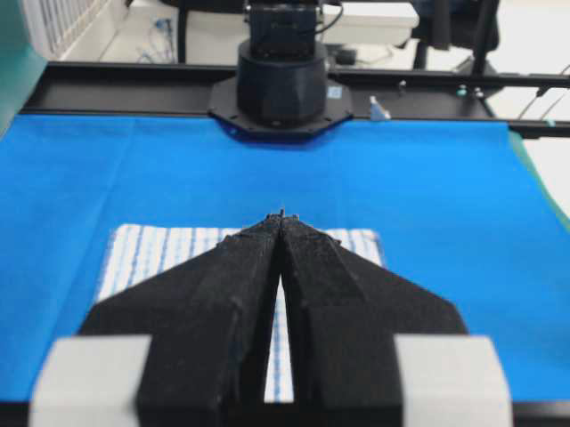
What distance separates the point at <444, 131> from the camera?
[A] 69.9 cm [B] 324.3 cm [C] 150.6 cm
[A] 69.9 cm
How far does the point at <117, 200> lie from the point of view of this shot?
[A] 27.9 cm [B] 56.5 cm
[B] 56.5 cm
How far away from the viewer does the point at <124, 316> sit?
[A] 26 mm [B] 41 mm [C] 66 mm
[C] 66 mm
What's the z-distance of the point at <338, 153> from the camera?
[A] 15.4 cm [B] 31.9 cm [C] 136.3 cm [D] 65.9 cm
[D] 65.9 cm
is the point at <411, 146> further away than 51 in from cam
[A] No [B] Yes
[A] No
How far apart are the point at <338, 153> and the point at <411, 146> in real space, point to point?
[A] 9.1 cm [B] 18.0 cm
[A] 9.1 cm
